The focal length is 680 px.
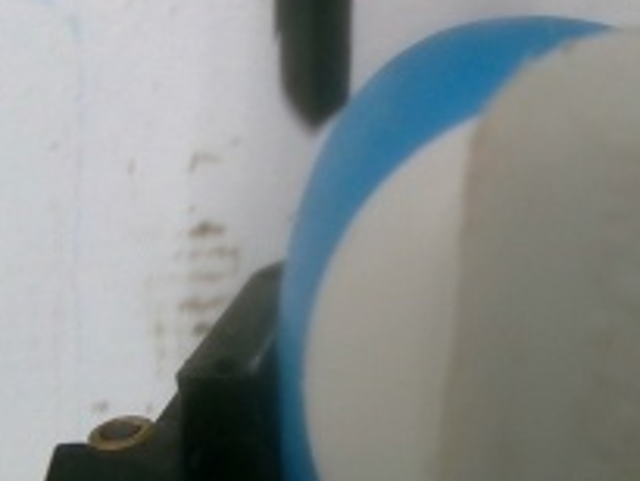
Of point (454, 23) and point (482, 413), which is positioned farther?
point (454, 23)

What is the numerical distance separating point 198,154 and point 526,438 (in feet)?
0.960

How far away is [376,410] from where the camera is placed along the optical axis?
6.5cm

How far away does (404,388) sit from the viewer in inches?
2.47

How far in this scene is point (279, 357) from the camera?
0.082 m

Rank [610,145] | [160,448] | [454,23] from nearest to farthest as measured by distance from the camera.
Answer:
1. [610,145]
2. [160,448]
3. [454,23]

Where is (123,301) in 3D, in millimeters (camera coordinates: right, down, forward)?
(-89, 29, 334)

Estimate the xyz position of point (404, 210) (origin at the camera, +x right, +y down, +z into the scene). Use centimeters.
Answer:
(0.8, -0.3, 6.6)

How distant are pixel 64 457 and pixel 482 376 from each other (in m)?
0.045

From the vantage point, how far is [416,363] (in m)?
0.062

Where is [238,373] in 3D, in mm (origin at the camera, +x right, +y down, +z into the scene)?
(-9, 15, 79)

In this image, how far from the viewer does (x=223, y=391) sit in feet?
0.259

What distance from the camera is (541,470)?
5.7 cm

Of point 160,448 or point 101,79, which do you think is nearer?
point 160,448

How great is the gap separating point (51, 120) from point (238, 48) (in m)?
0.096

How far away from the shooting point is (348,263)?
0.069m

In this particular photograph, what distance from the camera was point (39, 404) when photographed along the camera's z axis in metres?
0.338

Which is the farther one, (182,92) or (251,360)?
(182,92)

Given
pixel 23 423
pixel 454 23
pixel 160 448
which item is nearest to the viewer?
pixel 160 448

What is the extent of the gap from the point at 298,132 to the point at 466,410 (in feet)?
0.901

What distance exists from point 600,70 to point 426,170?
0.062ft

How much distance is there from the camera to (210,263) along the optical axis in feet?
1.072

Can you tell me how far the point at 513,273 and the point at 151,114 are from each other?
30.6cm
